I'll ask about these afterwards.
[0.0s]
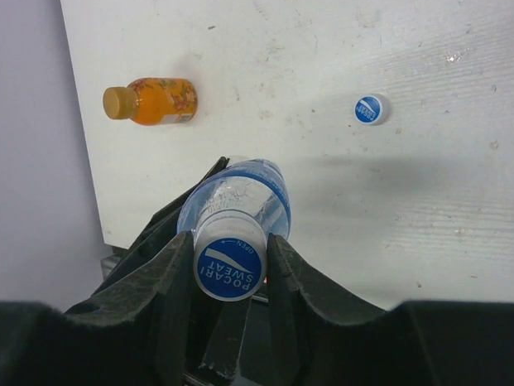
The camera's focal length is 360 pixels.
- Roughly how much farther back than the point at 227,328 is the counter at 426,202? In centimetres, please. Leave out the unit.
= 14.2
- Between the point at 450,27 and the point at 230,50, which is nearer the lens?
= point at 450,27
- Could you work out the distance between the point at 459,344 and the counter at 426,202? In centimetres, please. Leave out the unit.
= 34.9
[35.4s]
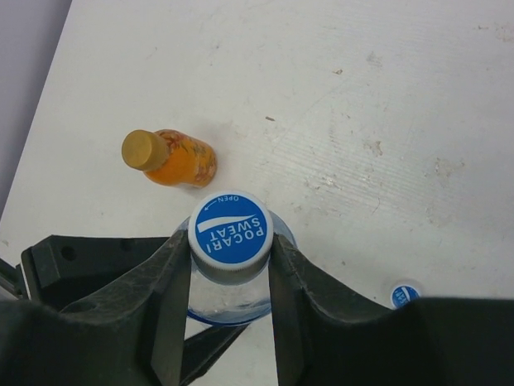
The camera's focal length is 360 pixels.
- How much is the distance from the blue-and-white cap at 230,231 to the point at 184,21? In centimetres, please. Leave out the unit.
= 44.6
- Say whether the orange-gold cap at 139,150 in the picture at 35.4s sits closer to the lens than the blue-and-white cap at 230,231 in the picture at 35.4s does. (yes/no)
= no
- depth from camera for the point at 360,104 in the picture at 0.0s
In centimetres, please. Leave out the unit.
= 35.5
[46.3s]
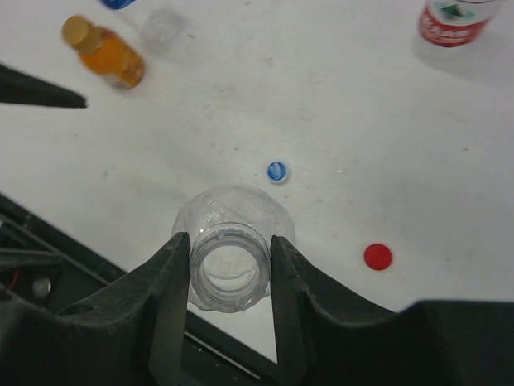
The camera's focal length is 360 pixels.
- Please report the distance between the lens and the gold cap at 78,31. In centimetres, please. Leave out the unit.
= 41.9
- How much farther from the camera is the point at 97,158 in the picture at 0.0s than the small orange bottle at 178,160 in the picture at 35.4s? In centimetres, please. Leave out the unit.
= 33.5
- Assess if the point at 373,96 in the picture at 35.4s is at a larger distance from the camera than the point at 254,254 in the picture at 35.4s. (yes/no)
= yes
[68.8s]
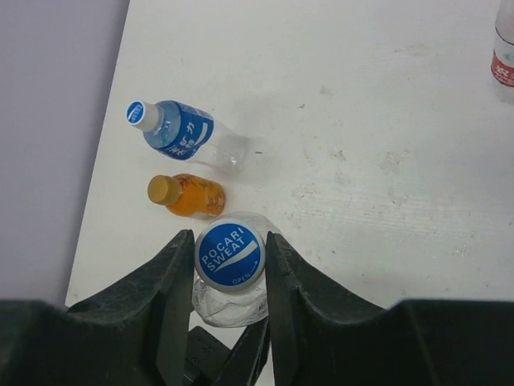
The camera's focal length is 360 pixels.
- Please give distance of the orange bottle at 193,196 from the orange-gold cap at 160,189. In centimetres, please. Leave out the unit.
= 4.9
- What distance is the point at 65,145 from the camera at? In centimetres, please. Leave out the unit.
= 69.8
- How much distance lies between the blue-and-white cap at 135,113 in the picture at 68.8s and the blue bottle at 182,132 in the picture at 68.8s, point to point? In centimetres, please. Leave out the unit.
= 6.0
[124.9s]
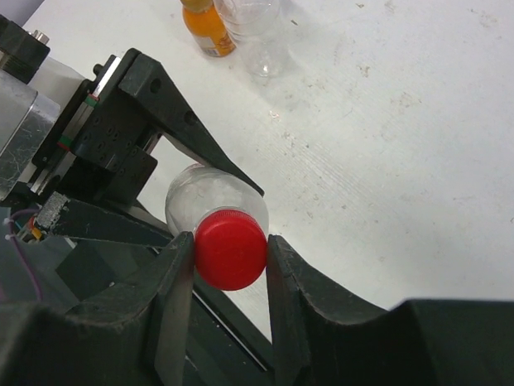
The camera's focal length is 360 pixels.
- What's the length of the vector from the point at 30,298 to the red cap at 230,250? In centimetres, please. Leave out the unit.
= 54.0
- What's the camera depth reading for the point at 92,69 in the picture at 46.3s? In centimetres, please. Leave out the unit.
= 46.7
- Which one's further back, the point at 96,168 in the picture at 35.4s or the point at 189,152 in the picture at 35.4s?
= point at 96,168 in the picture at 35.4s
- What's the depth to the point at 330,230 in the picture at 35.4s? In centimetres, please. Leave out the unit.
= 40.0
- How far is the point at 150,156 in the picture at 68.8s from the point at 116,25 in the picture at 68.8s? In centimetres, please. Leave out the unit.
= 33.8
